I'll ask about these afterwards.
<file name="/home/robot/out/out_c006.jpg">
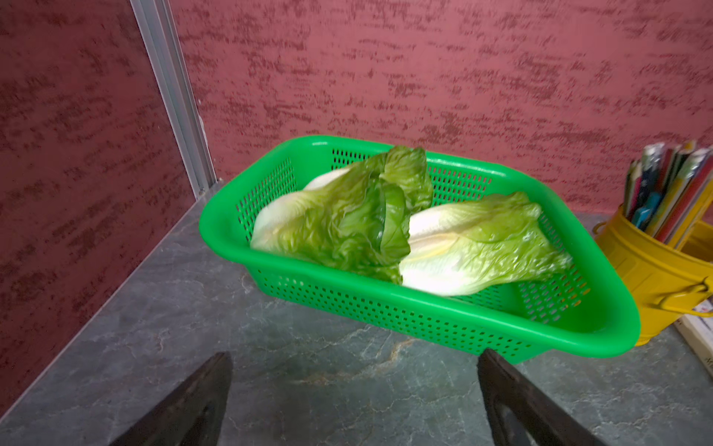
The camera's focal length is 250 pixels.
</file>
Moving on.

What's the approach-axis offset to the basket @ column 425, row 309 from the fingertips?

0.070 meters

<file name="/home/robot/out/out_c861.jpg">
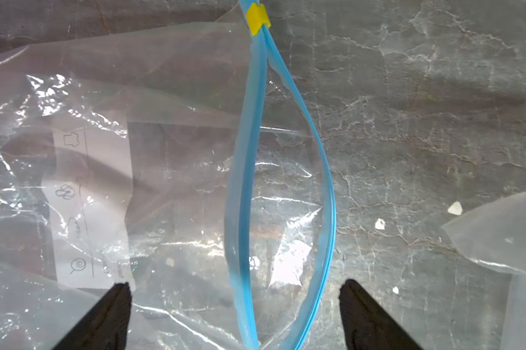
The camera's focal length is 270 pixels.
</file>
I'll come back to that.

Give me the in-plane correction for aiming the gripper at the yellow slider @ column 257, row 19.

right by 0.013 meters, up by 0.076 meters

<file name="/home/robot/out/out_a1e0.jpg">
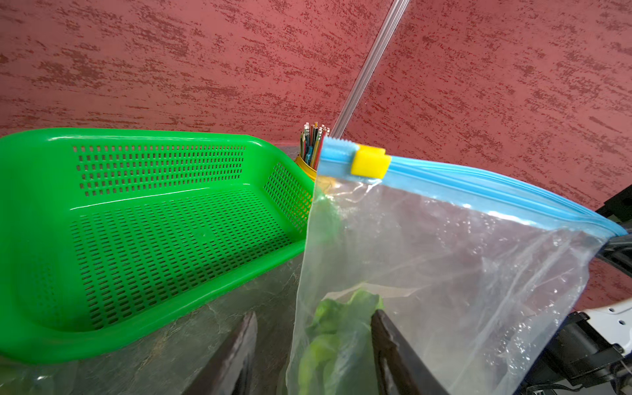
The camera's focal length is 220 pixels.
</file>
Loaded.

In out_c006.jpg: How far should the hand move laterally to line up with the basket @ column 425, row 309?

right by 0.051 meters

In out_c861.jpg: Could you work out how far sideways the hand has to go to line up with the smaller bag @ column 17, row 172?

left by 0.147 meters

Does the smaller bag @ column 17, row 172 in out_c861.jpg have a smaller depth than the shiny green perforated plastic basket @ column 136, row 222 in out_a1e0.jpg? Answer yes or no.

yes

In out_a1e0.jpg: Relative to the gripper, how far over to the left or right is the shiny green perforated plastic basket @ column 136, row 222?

left by 0.254 meters

